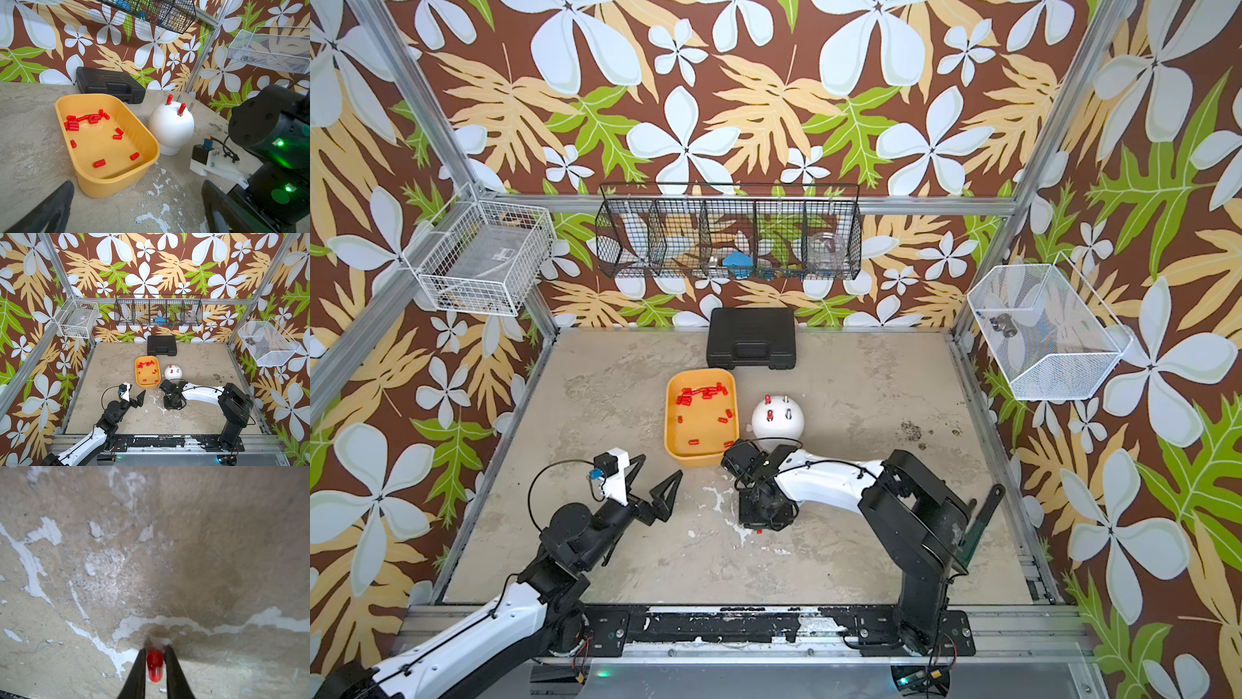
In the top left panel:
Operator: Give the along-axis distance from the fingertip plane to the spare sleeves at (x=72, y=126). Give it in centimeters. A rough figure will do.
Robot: 21 cm in the pointing direction.
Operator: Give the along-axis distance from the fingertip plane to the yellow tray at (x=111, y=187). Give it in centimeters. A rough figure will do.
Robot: 7 cm in the pointing direction.
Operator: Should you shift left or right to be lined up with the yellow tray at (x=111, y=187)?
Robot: left
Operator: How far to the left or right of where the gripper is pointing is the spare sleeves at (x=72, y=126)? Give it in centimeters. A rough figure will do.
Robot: Around 16 cm to the left.
